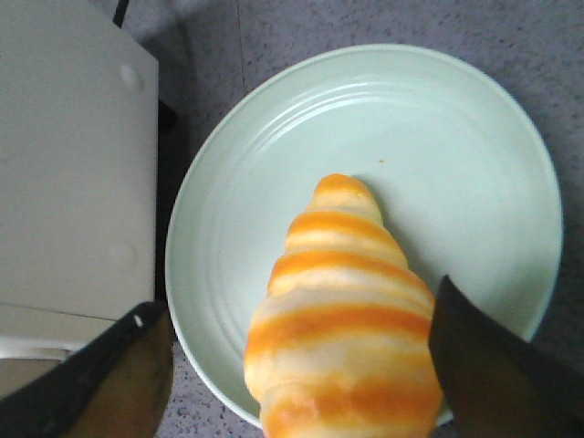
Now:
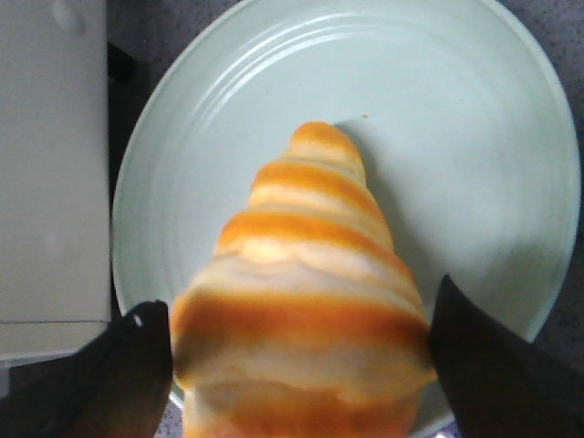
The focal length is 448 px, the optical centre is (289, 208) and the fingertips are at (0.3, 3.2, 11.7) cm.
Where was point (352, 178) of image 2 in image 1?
[369, 218]
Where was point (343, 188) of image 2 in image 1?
[362, 227]
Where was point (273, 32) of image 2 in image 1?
[301, 98]
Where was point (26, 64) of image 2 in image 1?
[99, 114]
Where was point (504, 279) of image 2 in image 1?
[506, 292]
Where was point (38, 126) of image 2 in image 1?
[105, 165]
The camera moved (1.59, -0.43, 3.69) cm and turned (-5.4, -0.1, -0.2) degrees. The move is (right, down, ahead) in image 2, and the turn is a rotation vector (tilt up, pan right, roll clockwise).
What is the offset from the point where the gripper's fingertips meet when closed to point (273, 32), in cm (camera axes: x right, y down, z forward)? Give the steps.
Match in image 1: (301, 98)
Lens distortion: small
With the camera's turn undone = (301, 98) rotated by (5.4, 0.1, 0.2) degrees = (303, 52)
Disparity in x = 303 - 273 = 30 px
Pixels from centre = 303 - 289 = 14 px
Depth = (focal length * move right - pixels from centre * move ahead) / disparity = (448 * 1.59 - 14 * 3.69) / 30 = (712.32 - 51.66) / 30 = 660.66 / 30 = 22.0 cm
Right of the camera = (x - centre x) * depth / focal length = (273 - 289) * 22.0 / 448 = -0.8 cm
Down from the camera = (y - centre y) * depth / focal length = (32 - 208) * 22.0 / 448 = -8.6 cm
Offset = (right, down, depth) - fingertips = (-0.8, -8.6, 22.0) - (0.3, 3.2, 11.7) = (-1.1, -11.8, 10.3) cm
Between the fingers? no
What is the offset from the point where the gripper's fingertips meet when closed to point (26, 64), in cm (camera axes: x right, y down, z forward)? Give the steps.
Match in image 1: (99, 114)
Lens distortion: small
With the camera's turn undone = (99, 114) rotated by (5.4, 0.1, 0.2) degrees = (96, 68)
Disparity in x = 96 - 26 = 70 px
Pixels from centre = 96 - 289 = -193 px
Depth = (focal length * move right - pixels from centre * move ahead) / disparity = (448 * 1.59 - (-193) * 3.69) / 70 = (712.32 - (-712.17)) / 70 = 1424.49 / 70 = 20.3 cm
Right of the camera: about -11.7 cm
Down from the camera: about -6.5 cm
Offset = (right, down, depth) - fingertips = (-11.7, -6.5, 20.3) - (0.3, 3.2, 11.7) = (-12.0, -9.7, 8.6) cm
Between the fingers? no
